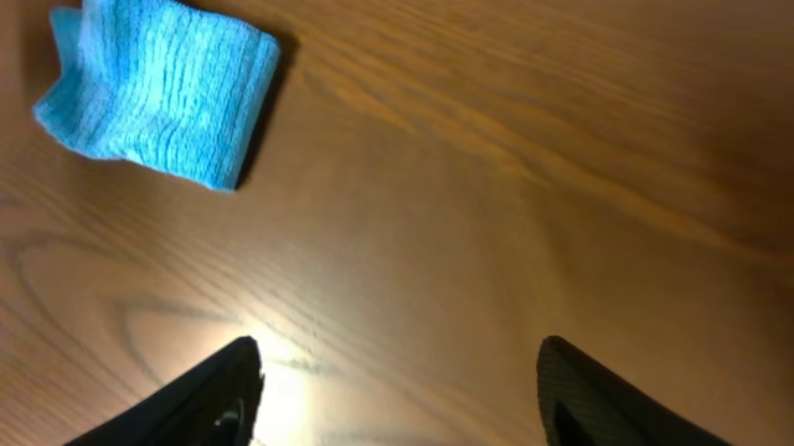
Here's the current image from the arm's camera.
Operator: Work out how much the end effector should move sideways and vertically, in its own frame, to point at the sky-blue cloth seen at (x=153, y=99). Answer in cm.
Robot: It's 17.7 centimetres left and 3.1 centimetres up in the gripper's frame.
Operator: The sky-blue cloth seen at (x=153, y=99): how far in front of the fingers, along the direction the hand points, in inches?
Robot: That'd be 9.0 inches.
